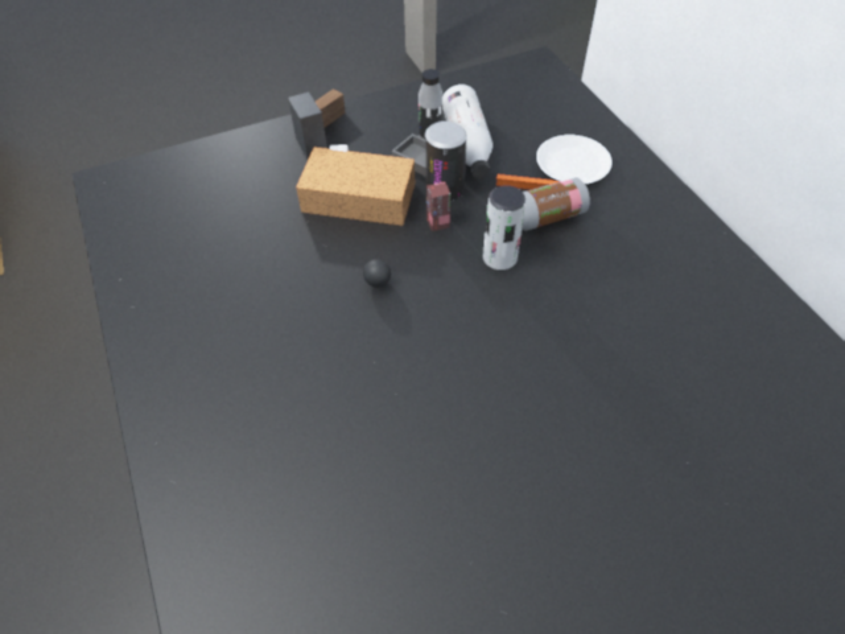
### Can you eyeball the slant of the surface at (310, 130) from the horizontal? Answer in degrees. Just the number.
90

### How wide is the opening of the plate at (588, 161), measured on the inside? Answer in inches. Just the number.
5

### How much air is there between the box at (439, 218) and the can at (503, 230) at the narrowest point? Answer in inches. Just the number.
3

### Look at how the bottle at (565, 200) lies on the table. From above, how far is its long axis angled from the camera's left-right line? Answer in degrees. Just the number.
22

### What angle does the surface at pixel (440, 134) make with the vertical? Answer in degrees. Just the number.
90

